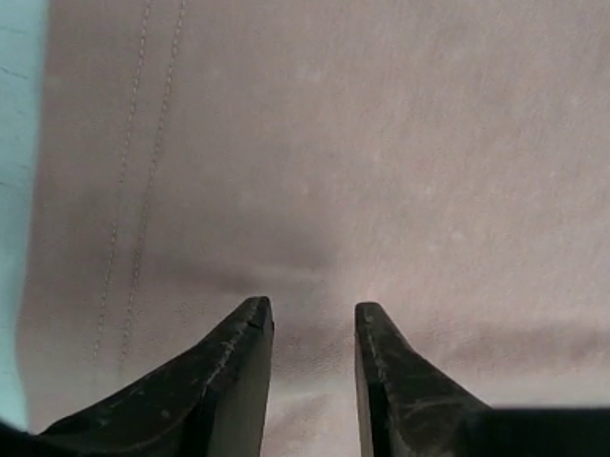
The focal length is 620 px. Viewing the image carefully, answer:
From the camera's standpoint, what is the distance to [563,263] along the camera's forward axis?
17.2 cm

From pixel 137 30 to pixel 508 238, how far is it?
4.17 inches

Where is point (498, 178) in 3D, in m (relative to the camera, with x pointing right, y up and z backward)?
(0.049, 0.013, -0.156)

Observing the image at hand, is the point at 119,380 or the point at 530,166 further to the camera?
the point at 119,380

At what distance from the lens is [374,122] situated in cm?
14.5

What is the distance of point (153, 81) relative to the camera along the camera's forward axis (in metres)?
0.135

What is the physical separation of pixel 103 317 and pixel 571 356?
0.466ft

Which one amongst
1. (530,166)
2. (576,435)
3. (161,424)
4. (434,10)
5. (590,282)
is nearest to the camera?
(576,435)

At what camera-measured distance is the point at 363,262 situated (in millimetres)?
165

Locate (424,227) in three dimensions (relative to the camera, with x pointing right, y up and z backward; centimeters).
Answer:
(3.2, 0.0, -16.1)

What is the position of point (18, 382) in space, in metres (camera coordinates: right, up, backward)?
(-0.080, -0.043, -0.174)

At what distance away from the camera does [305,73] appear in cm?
13.7

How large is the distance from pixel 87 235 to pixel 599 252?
0.138 metres

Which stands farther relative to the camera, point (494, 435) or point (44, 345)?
point (44, 345)

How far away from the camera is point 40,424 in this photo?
0.601 feet

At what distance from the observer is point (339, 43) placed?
0.443 feet

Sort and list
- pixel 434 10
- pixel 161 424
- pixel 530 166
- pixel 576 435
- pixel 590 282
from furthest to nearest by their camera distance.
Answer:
1. pixel 590 282
2. pixel 530 166
3. pixel 434 10
4. pixel 161 424
5. pixel 576 435

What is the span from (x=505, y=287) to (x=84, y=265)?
11.4 cm

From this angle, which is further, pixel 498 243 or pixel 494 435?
pixel 498 243

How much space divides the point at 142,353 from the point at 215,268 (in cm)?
3.5

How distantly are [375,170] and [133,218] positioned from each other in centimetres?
6.0

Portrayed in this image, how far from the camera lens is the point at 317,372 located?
7.24 inches

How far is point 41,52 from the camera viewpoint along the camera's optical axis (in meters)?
0.130
